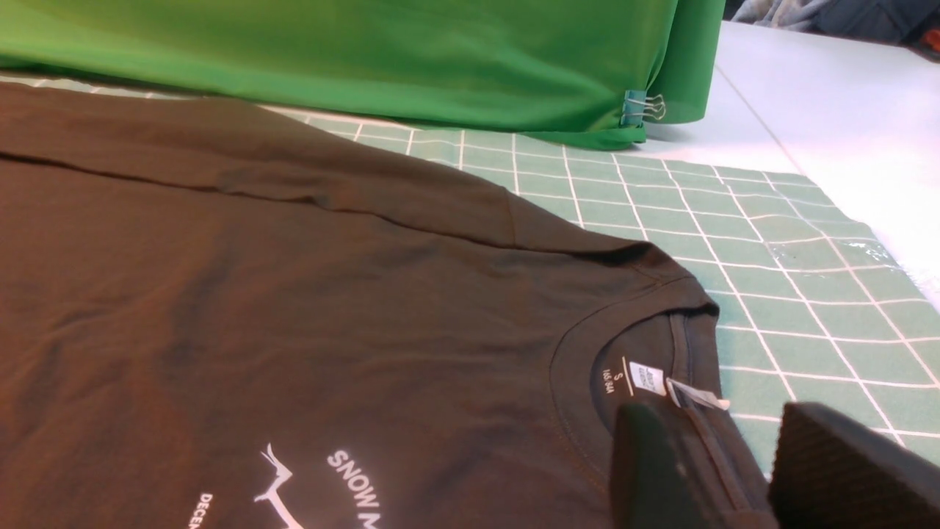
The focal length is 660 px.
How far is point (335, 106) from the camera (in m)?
0.63
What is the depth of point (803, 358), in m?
0.42
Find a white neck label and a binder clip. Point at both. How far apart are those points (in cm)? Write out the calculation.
White neck label: pixel (645, 378), depth: about 37.0 cm
Binder clip: pixel (642, 108), depth: about 63.3 cm
Offset in the image plane: about 22.5 cm
Depth offset = 63.3 - 37.0 = 26.3 cm
Total distance = sqrt(offset in the image plane^2 + depth offset^2) = sqrt(22.5^2 + 26.3^2) = 34.6 cm
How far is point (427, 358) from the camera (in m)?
0.36
